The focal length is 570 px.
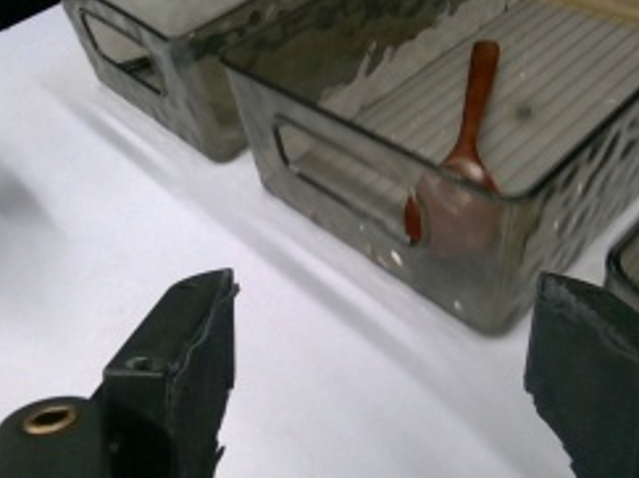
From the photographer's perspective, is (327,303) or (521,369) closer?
(521,369)

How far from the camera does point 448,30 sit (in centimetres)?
35.8

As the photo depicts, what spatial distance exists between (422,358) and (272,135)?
0.376 ft

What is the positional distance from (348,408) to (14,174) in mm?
262

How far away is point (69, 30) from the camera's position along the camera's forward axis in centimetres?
47.4

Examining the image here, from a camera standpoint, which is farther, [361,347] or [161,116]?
[161,116]

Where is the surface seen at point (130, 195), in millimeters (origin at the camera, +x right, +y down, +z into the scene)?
(-105, -24, 320)

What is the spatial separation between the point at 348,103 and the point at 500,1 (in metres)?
0.15

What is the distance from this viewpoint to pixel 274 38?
0.880 feet

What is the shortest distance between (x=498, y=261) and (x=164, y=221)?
17.9 centimetres

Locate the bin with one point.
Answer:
[348, 190]

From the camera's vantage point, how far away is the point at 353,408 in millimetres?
212

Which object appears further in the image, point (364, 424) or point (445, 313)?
point (445, 313)

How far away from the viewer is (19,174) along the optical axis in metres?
0.35

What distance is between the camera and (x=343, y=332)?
235 millimetres

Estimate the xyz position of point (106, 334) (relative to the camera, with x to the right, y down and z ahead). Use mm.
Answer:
(-96, 43, 256)

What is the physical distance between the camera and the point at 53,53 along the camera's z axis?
450 millimetres

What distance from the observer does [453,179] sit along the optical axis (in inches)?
6.98
